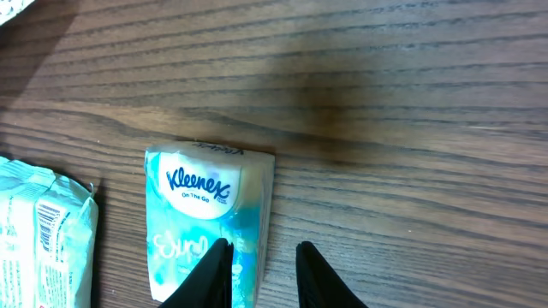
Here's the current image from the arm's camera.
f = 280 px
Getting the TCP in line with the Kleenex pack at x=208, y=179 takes 2.4 cm to the left and 1.7 cm up.
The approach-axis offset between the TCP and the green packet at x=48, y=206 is 4.6 cm.
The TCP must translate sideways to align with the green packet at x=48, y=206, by 11.6 cm to the left.
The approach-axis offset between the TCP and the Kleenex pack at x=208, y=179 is 2.2 cm.
